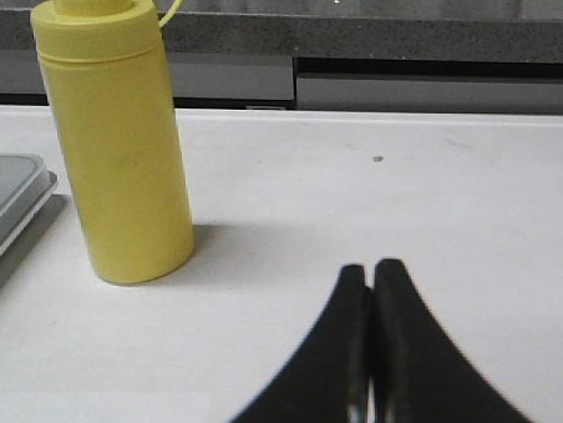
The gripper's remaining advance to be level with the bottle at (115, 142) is 20.9cm.
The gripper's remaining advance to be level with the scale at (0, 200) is 25.1cm.
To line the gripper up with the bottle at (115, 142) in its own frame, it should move 14.1cm left and 4.5cm down.
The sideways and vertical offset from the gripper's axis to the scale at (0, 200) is 23.7cm left and 10.0cm down.
